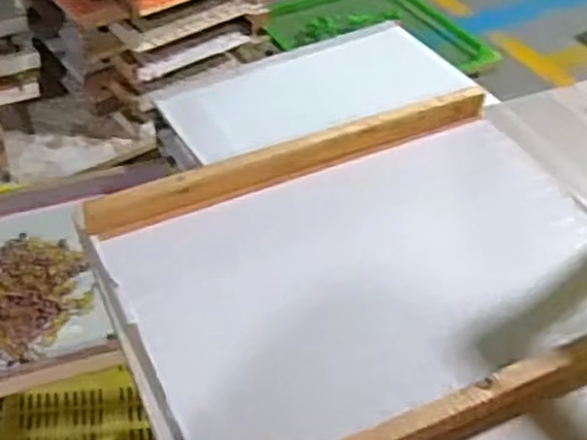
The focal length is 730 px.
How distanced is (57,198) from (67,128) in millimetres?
554

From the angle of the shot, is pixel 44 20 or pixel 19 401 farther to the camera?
pixel 44 20

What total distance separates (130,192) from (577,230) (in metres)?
0.536

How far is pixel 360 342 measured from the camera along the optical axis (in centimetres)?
77.6

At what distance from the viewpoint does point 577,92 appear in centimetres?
110.3

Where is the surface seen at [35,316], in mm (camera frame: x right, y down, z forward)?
(-405, 153, 1104)

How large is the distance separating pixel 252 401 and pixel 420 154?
41.2 centimetres

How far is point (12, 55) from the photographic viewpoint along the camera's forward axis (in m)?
1.585

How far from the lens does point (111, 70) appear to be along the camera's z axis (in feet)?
5.638

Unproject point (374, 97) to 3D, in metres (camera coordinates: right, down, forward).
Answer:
(0.138, -0.219, 1.332)

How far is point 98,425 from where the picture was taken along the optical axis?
1.391 meters

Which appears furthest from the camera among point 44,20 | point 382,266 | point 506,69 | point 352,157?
point 506,69

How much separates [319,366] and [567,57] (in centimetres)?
193.3

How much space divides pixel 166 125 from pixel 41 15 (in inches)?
26.39

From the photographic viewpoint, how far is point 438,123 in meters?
0.995

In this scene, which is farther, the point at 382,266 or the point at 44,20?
the point at 44,20

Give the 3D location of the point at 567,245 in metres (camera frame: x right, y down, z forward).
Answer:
(0.312, 0.029, 0.919)

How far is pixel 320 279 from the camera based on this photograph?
820mm

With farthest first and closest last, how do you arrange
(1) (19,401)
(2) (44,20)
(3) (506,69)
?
(3) (506,69)
(2) (44,20)
(1) (19,401)

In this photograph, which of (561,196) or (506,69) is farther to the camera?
(506,69)

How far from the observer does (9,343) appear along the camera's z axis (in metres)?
1.072

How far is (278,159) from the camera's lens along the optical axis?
3.057ft

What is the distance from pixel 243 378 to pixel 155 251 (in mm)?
175
